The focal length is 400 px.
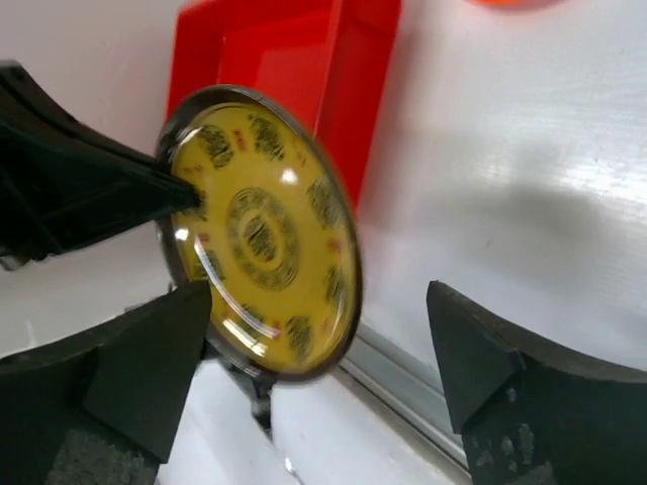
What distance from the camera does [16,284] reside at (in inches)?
25.03

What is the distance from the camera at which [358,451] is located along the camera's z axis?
371mm

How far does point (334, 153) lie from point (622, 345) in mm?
241

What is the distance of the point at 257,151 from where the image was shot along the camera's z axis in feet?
0.640

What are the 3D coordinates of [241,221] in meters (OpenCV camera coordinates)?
(-0.051, -0.010, 0.221)

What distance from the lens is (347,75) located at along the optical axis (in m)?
0.326

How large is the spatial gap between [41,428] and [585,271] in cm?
25.9

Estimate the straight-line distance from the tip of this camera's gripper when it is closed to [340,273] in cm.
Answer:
2.9

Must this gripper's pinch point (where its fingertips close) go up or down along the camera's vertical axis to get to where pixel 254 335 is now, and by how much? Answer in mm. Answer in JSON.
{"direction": "down", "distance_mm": 36}

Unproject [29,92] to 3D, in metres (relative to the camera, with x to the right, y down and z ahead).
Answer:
(-0.167, -0.081, 0.216)

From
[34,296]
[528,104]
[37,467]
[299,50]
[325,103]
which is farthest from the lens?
[34,296]

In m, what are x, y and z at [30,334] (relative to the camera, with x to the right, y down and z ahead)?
(-0.512, 0.162, 0.666)

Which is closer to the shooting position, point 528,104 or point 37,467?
point 37,467

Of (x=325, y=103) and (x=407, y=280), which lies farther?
(x=407, y=280)

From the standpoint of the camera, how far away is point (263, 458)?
0.516m

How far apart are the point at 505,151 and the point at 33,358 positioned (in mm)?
278

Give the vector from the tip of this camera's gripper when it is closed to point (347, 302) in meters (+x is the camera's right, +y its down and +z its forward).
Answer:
(0.012, 0.009, 0.025)

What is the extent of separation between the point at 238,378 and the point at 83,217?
0.412 meters

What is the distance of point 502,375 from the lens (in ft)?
0.272

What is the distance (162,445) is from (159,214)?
15.5 cm

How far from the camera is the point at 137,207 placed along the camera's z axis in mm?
231

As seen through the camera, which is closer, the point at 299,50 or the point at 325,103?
the point at 325,103

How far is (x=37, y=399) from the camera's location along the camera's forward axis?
6.3 cm

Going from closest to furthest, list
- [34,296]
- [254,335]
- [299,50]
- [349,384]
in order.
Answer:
1. [254,335]
2. [349,384]
3. [299,50]
4. [34,296]

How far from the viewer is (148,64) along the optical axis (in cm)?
66.0

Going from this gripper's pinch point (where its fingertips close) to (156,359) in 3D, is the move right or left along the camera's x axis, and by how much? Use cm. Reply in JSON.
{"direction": "left", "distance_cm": 4.1}

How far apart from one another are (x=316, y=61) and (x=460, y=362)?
41.6 cm
